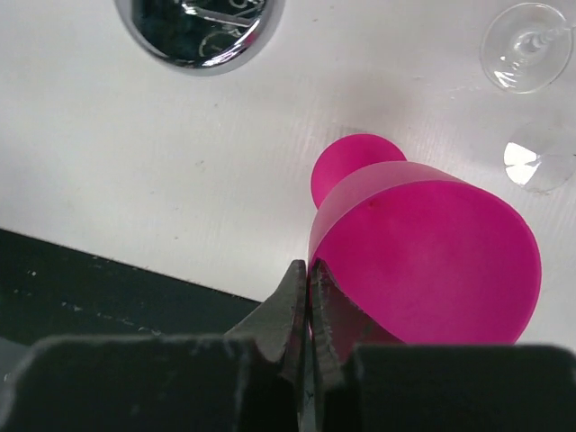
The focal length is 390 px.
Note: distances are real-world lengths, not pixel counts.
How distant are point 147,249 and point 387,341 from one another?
1.182 feet

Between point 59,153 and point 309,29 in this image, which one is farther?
point 59,153

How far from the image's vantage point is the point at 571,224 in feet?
1.023

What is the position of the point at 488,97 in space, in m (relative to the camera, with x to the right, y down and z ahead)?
(0.164, -0.097, 0.307)

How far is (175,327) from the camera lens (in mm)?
408

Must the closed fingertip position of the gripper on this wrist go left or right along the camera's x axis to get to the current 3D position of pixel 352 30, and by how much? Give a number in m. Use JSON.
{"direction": "right", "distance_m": 0.045}

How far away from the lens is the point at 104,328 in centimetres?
42.5

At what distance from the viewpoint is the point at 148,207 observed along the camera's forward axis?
38.7cm

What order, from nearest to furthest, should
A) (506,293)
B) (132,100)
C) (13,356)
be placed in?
(506,293)
(132,100)
(13,356)

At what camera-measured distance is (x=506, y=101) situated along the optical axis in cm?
30.5

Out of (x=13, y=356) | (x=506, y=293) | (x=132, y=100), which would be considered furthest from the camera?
(x=13, y=356)

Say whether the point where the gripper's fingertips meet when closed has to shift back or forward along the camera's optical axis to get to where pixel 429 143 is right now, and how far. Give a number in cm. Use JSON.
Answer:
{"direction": "forward", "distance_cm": 17.4}

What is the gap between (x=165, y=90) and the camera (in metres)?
0.361

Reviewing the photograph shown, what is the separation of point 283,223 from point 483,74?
0.211 metres

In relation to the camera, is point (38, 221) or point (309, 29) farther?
point (38, 221)

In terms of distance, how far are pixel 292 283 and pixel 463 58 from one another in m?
0.280

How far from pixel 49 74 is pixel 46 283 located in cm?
21.5

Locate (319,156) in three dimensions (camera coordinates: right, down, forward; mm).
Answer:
(26, -48, 310)

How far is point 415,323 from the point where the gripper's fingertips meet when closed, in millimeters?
51

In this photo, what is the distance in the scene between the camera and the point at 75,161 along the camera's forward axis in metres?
0.393

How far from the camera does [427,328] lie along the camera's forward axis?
15.4 cm

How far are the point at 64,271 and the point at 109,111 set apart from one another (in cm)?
17.7

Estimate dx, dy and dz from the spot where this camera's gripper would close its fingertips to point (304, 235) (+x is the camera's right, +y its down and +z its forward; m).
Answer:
(0.008, -0.001, 0.213)

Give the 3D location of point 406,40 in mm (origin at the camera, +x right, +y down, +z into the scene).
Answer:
(97, -144, 312)

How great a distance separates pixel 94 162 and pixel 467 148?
13.67 inches

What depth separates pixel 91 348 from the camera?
3.4 centimetres

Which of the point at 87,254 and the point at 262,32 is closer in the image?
the point at 262,32
